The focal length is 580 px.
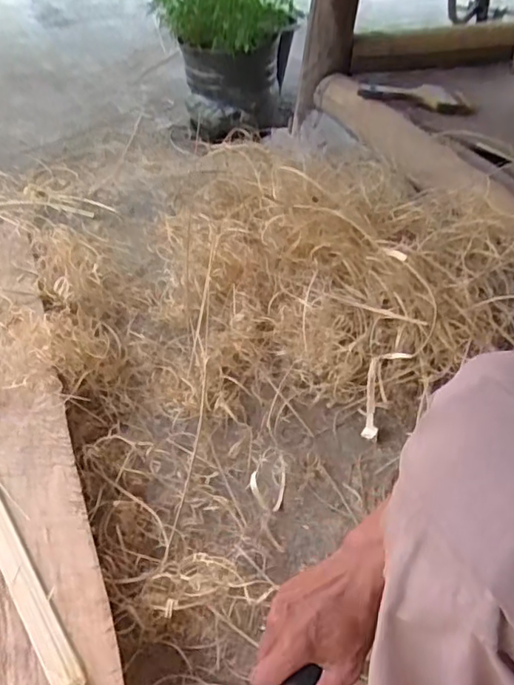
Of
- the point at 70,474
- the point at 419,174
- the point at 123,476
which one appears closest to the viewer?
the point at 70,474

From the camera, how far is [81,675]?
1.466 feet

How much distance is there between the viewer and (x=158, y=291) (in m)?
0.965

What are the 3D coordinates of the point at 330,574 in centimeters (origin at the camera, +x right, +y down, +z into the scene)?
(5.9, 18.7, 45.4)

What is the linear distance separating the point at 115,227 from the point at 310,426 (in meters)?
0.564

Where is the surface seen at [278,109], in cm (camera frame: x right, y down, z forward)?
(5.6, -60.9, 159.3)

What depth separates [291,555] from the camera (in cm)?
64.7

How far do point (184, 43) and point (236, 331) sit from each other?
2.564ft

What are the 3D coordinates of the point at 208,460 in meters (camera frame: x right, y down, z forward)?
(-0.061, 0.151, 0.728)

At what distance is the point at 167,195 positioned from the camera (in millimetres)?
1195

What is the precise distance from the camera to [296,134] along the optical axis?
128.2 cm

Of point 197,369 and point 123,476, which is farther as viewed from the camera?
point 197,369

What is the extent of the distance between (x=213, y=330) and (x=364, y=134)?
63.5 centimetres

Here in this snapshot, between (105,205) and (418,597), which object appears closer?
(418,597)

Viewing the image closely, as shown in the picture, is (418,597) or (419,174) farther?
(419,174)

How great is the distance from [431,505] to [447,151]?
0.871 meters

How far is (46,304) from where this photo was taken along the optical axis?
2.664 ft

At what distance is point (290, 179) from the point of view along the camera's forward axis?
97.8 centimetres

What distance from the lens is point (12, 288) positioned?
843 mm

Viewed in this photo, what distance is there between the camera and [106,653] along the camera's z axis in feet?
1.532

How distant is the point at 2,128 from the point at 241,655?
4.773 ft

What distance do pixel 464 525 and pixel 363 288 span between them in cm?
70.7

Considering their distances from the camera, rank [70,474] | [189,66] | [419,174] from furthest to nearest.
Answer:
[189,66] → [419,174] → [70,474]
